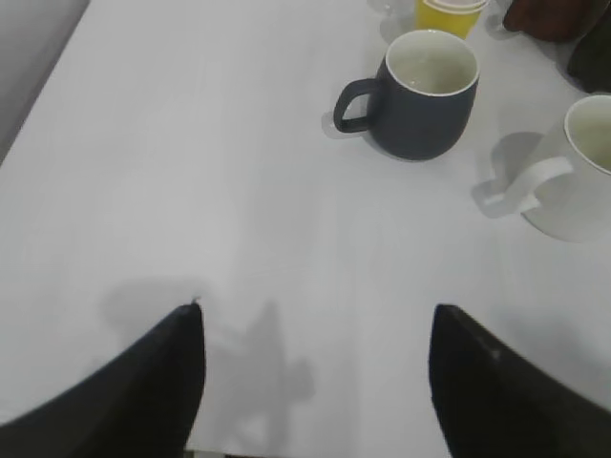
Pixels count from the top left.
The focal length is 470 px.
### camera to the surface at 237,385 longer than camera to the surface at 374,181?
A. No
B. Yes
A. No

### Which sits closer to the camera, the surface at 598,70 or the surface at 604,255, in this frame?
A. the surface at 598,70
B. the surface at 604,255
B. the surface at 604,255

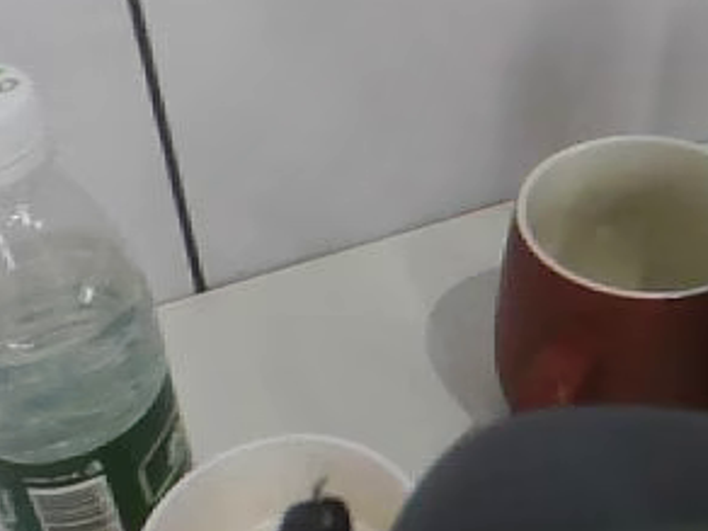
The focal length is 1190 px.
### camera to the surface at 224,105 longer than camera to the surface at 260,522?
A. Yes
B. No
A. Yes

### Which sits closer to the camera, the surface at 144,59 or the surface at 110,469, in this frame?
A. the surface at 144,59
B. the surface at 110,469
B. the surface at 110,469

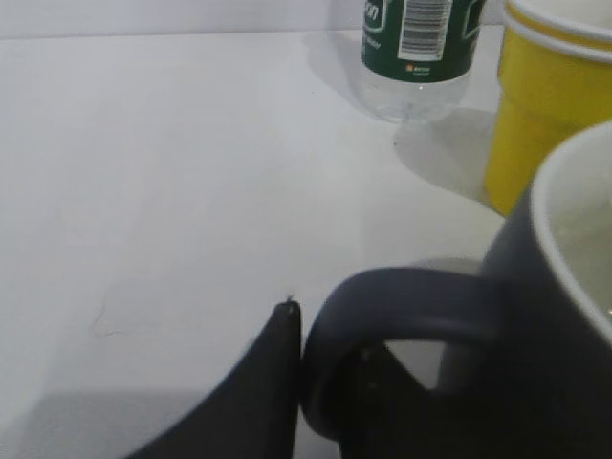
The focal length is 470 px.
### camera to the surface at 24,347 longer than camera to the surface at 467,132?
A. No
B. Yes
A. No

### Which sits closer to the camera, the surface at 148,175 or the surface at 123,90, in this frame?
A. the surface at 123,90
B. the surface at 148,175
B. the surface at 148,175

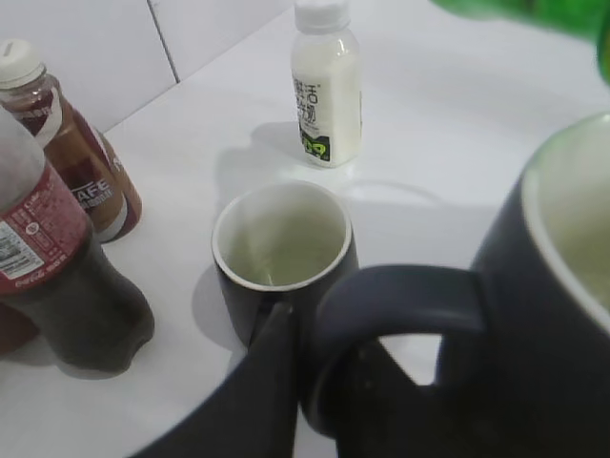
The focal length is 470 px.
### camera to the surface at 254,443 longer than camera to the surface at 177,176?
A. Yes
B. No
B. No

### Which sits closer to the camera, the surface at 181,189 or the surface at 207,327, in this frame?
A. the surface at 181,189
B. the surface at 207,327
B. the surface at 207,327

